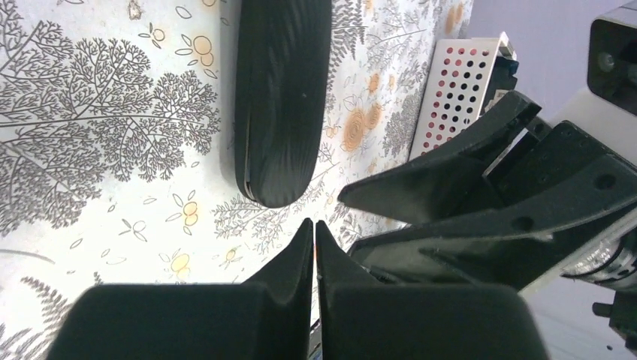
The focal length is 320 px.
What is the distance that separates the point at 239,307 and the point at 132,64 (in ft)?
0.514

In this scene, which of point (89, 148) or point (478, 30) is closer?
point (89, 148)

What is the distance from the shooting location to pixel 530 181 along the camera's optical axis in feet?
0.554

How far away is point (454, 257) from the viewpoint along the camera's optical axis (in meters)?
0.160

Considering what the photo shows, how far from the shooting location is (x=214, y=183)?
21.0cm

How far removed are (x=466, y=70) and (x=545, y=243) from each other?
352 millimetres

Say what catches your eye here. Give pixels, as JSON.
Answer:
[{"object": "black oval glasses case", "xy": [282, 97]}]

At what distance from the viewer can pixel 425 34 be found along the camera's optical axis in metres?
0.418

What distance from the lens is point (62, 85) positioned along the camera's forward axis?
0.429 feet

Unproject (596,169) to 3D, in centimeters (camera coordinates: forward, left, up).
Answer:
(13.2, -11.4, 0.6)

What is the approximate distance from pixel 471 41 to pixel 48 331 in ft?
1.644

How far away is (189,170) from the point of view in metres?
0.192

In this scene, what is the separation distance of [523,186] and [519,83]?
1.781 ft

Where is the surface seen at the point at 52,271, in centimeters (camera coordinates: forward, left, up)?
(14.7, 12.4, -4.0)

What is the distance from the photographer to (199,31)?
17.1 cm

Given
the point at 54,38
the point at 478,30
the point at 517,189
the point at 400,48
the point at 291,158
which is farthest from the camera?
the point at 478,30

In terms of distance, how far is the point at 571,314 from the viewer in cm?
65.9

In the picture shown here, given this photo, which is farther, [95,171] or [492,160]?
[492,160]
